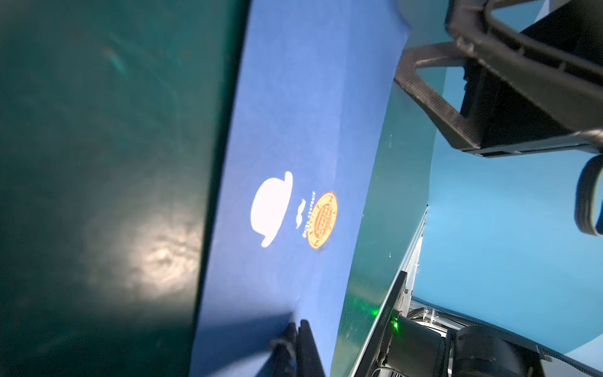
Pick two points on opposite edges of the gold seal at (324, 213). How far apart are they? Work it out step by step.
Real size: about 2.5 cm
Edge pixels: (315, 248), (330, 192)
Size in the image = sqrt((330 - 315)^2 + (248 - 192)^2) = 58 px
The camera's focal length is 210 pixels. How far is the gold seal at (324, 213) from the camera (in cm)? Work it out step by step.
Distance = focal length * real size / size in the image = 210 * 2.5 / 58 = 9.1 cm
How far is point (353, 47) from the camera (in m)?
0.079
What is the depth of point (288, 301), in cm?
8.7
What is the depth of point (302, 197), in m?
0.078
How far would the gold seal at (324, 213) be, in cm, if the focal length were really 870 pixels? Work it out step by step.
Distance = focal length * real size / size in the image = 870 * 2.5 / 58 = 37.5 cm
